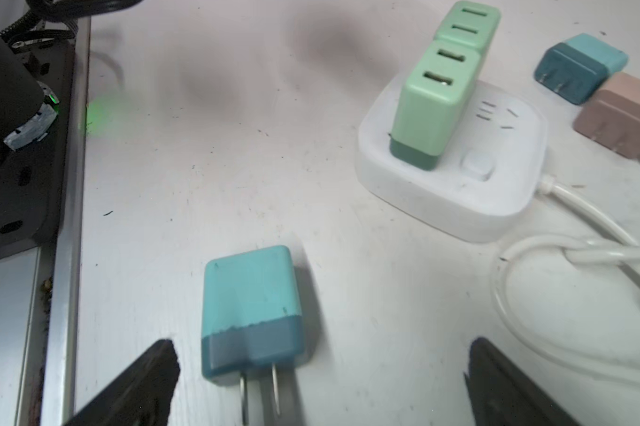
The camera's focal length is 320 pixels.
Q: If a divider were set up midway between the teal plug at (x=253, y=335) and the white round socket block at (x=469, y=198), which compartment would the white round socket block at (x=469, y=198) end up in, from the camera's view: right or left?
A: right
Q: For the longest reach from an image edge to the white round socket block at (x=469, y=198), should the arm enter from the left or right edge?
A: left
